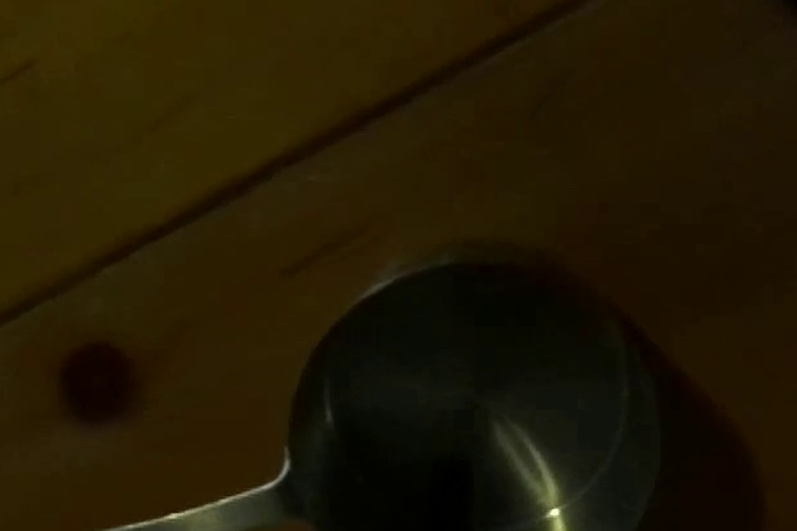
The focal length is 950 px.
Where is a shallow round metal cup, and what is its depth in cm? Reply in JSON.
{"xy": [474, 428], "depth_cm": 17.7}
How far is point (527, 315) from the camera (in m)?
0.176
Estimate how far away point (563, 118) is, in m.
0.194
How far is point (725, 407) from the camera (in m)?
0.211
